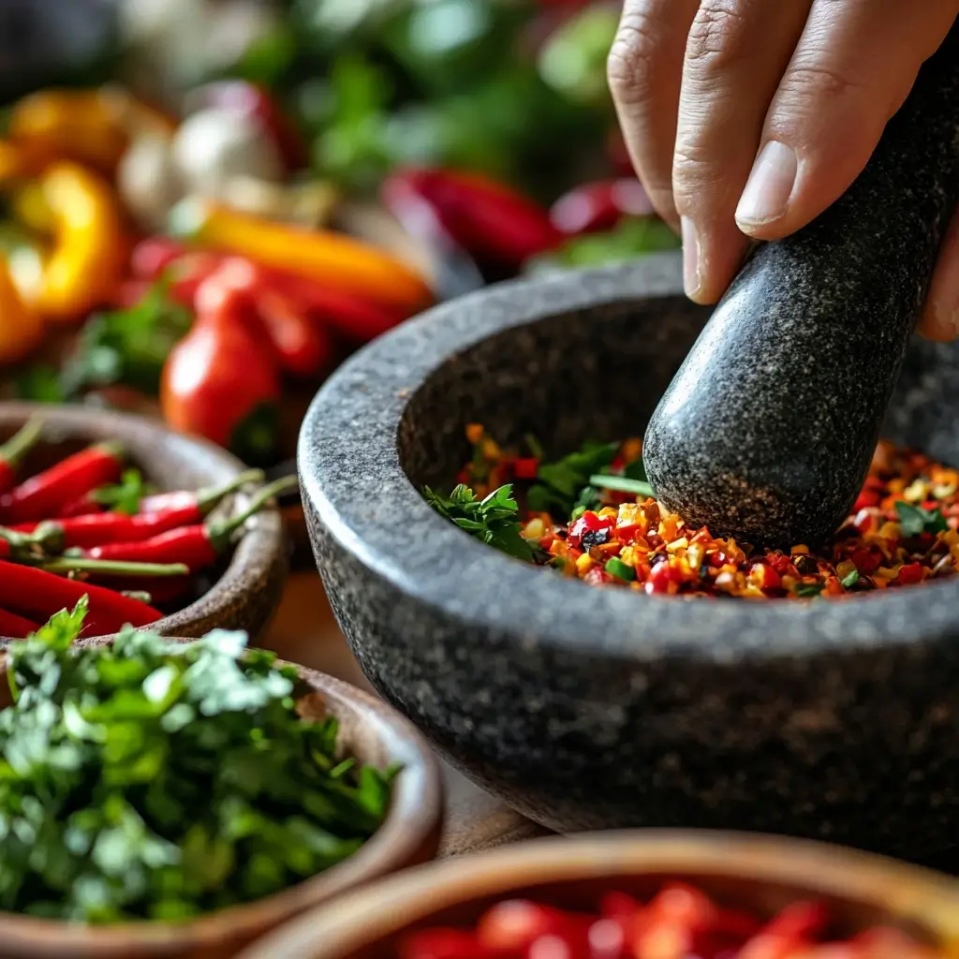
Q1. How far do you reckon the fresh parsley sprig at (484, 517) is from the red chili pepper at (138, 522)? Report lengths in centimetres. Digits only.
A1. 11.4

Q2. Can you tell how far the red chili pepper at (138, 522) is from the camera? Report lengths in centimetres. Digits only.
A2. 56.7

Q3. Estimate depth: the fresh parsley sprig at (484, 517). Report lengths in centimetres. Digits only.
A3. 50.3

